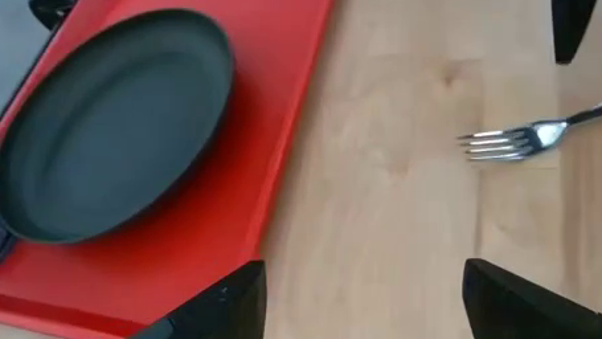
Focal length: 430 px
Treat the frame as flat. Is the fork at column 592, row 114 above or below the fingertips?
Above

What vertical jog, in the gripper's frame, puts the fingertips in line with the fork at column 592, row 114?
Up: 2.1 centimetres

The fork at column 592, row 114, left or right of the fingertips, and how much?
Right: 15.5 centimetres

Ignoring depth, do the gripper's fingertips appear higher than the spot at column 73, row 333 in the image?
Yes

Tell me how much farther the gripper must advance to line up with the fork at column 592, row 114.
17.3 centimetres

